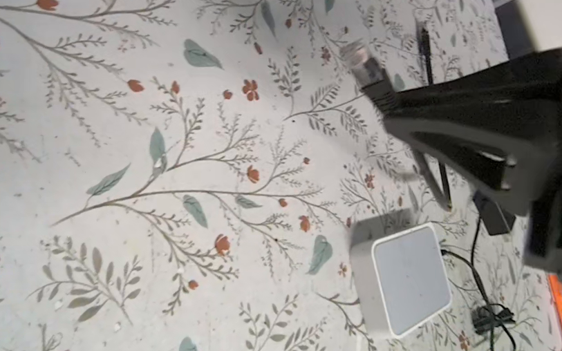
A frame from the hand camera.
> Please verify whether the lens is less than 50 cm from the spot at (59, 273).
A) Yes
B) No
A) Yes
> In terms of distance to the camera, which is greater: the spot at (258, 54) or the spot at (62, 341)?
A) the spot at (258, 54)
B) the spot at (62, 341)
A) the spot at (258, 54)
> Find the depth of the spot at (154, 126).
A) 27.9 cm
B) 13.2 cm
A) 27.9 cm
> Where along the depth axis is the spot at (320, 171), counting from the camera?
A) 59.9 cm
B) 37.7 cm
B) 37.7 cm
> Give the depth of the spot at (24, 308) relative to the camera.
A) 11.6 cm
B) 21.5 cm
B) 21.5 cm
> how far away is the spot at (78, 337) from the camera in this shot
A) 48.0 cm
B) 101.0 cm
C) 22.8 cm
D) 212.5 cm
C) 22.8 cm
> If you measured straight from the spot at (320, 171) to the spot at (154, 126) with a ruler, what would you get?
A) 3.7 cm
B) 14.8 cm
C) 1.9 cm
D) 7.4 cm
B) 14.8 cm
